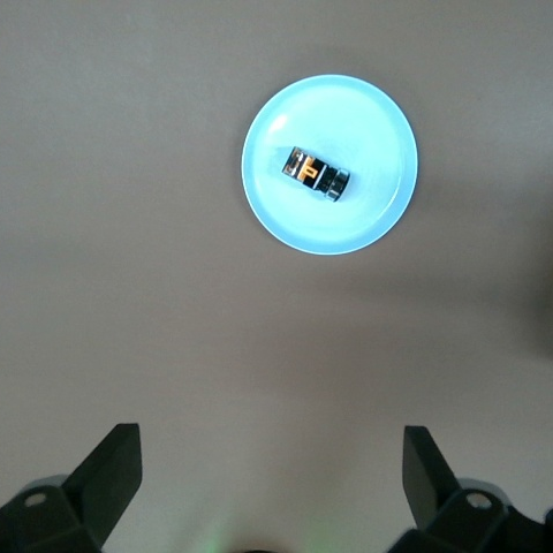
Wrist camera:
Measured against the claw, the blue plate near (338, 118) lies right.
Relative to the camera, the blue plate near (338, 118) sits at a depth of 0.469m.
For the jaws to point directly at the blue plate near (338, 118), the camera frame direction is up.
